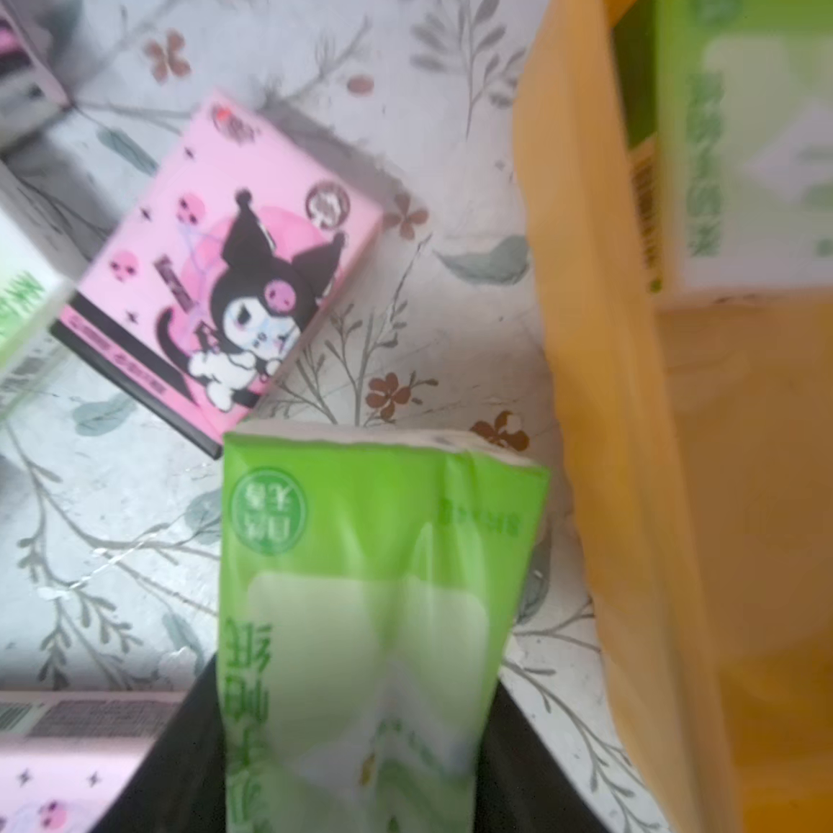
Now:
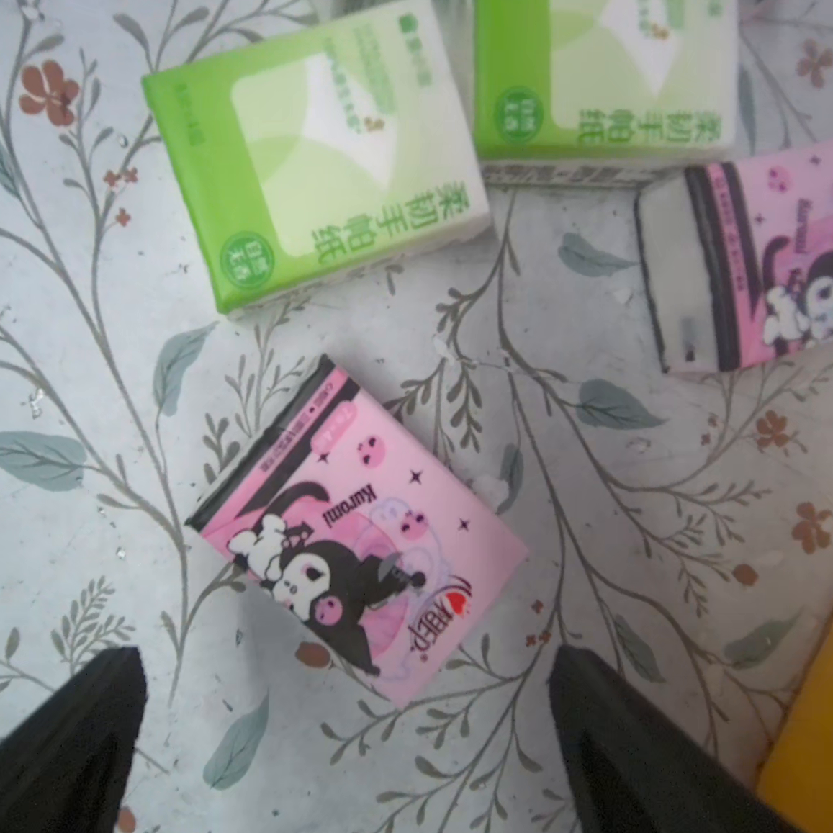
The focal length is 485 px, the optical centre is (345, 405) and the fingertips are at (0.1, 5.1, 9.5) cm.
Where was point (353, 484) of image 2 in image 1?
out of view
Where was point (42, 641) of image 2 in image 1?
out of view
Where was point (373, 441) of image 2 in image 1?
out of view
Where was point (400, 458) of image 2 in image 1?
[3, 776]
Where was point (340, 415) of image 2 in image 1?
out of view
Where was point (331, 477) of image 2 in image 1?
out of view
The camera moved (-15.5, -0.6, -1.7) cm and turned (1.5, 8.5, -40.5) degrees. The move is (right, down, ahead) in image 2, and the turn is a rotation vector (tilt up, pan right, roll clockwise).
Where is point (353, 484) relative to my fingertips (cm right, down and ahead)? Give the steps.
In image 1: out of view, so can't triangulate
Estimated depth ≈ 12.0 cm
Right of the camera ≈ 0.2 cm
Down from the camera ≈ 1.8 cm
From the fingertips = (right, down, depth) - fingertips = (0.2, 1.8, 12.0) - (0.1, 5.1, 9.5) = (0.1, -3.3, 2.5) cm
Between the fingers? no
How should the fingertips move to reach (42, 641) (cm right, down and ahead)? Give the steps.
In image 1: out of view, so can't triangulate
Estimated depth ≈ 13.8 cm
Right of the camera ≈ -8.6 cm
Down from the camera ≈ 6.3 cm
From the fingertips = (right, down, depth) - fingertips = (-8.6, 6.3, 13.8) - (0.1, 5.1, 9.5) = (-8.7, 1.2, 4.3) cm
Between the fingers? no
